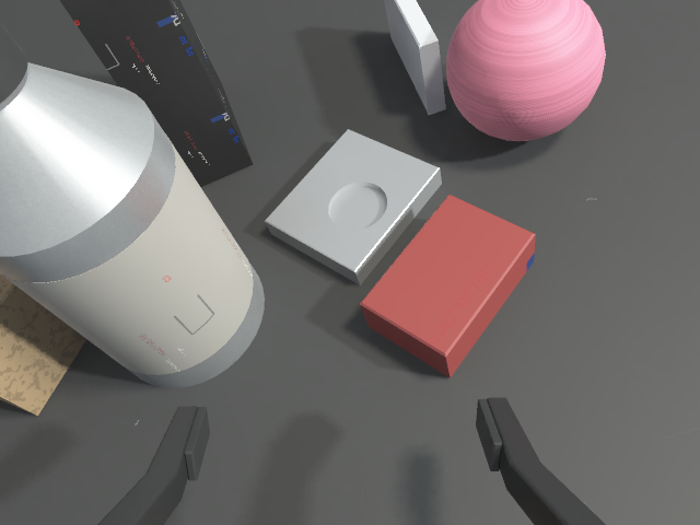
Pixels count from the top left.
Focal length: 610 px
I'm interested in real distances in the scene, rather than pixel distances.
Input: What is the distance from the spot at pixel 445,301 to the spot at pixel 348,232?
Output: around 6 cm
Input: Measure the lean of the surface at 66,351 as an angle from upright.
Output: around 0 degrees
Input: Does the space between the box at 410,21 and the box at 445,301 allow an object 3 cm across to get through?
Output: yes
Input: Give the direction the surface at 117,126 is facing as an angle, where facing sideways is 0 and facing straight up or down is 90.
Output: around 36 degrees
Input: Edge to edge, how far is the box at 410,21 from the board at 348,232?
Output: around 3 cm
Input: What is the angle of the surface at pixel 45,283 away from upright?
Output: around 1 degree
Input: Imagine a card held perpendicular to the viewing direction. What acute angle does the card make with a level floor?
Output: around 35 degrees
